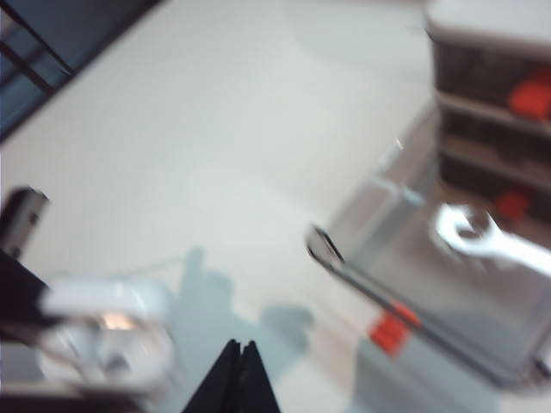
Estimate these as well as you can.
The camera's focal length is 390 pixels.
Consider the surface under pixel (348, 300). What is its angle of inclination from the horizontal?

~0 degrees

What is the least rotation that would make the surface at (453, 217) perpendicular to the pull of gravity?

~0 degrees

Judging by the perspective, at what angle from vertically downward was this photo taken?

~40 degrees

